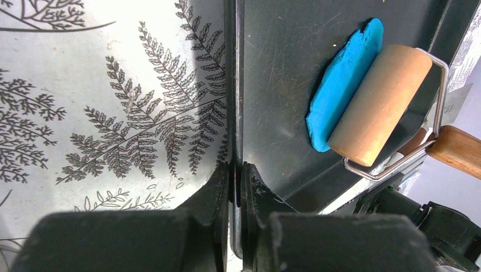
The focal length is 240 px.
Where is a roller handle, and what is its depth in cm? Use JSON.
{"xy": [455, 149], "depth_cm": 19.2}
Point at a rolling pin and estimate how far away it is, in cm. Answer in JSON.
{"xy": [401, 65], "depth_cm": 18.3}
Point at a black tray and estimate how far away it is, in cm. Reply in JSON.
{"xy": [292, 30], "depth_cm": 14.1}
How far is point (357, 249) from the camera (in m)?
0.03
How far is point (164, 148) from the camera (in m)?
0.12
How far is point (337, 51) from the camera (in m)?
0.18
